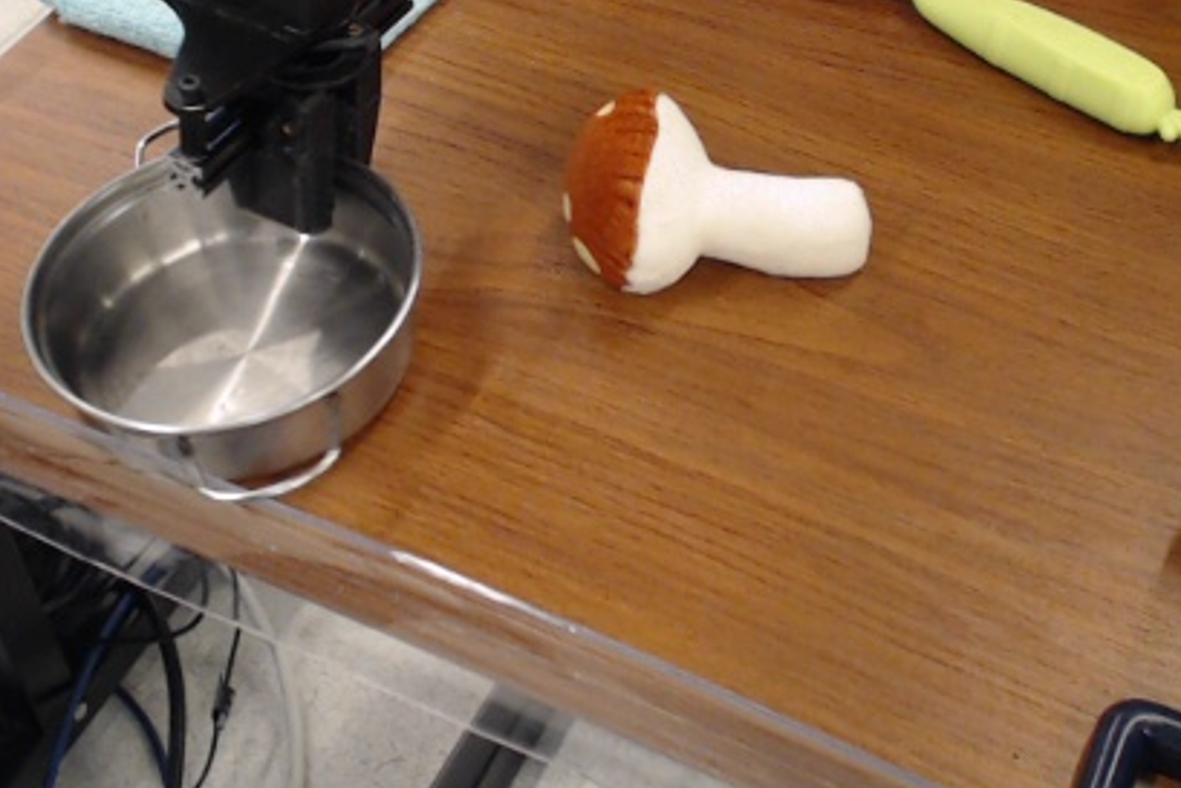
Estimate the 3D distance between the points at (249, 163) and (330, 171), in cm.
2.7
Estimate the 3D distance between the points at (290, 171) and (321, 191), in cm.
1.8
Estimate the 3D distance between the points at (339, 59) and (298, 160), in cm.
3.2
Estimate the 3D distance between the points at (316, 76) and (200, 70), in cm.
4.6
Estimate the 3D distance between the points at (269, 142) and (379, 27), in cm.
4.4
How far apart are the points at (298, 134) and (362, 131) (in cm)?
3.6
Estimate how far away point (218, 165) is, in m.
0.423
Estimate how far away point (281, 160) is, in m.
0.444
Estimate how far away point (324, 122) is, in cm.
44.7
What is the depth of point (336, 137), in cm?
47.6
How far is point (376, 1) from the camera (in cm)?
47.6
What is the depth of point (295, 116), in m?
0.434
